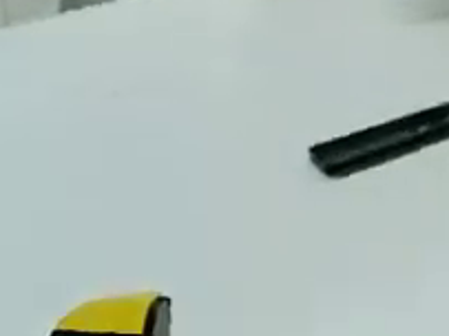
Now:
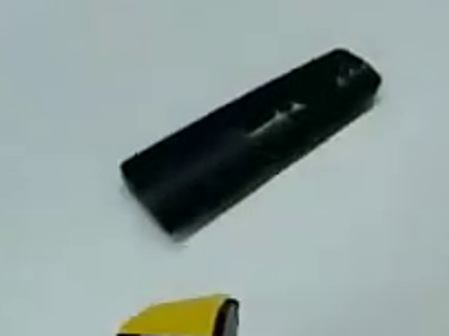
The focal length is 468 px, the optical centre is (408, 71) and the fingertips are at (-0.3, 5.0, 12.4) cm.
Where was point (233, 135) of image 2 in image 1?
[386, 136]
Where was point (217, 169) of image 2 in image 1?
[376, 150]
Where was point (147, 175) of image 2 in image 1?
[326, 149]
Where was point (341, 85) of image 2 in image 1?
[447, 120]
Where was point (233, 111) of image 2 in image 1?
[385, 127]
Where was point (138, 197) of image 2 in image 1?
[320, 160]
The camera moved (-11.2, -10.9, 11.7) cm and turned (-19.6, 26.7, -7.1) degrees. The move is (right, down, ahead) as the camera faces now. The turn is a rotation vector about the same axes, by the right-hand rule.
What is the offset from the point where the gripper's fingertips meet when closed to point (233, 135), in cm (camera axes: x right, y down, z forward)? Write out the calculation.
In image 1: (386, 136)
Lens distortion: significant, but it mostly cancels in the depth
Without the rotation = (386, 136) rotated by (19.6, -26.7, 7.1) degrees = (142, -50)
Parallax in y = -50 - 135 = -185 px
Pixels from centre = -50 - 71 = -121 px
Depth = (focal length · move down - pixels from centre · move ahead) / parallax = (468 · (-10.9) - (-121) · 11.7) / (-185) = (-5101.2 - (-1415.7)) / (-185) = -3685.5 / (-185) = 19.9 cm
Right of the camera ≈ -7.8 cm
Down from the camera ≈ 2.9 cm
Offset = (right, down, depth) - fingertips = (-7.8, 2.9, 19.9) - (-0.3, 5.0, 12.4) = (-7.5, -2.1, 7.5) cm
Between the fingers? no
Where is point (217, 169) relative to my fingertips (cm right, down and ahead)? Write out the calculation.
In image 1: (376, 150)
Lens distortion: significant, but it mostly cancels in the depth
Without the rotation = (376, 150) rotated by (19.6, -26.7, 7.1) degrees = (128, -36)
Parallax in y = -36 - 169 = -205 px
Pixels from centre = -36 - 71 = -107 px
Depth = (focal length · move down - pixels from centre · move ahead) / parallax = (468 · (-10.9) - (-107) · 11.7) / (-205) = (-5101.2 - (-1251.9)) / (-205) = -3849.3 / (-205) = 18.8 cm
Right of the camera ≈ -8.2 cm
Down from the camera ≈ 4.2 cm
Offset = (right, down, depth) - fingertips = (-8.2, 4.2, 18.8) - (-0.3, 5.0, 12.4) = (-7.9, -0.8, 6.4) cm
Between the fingers? no
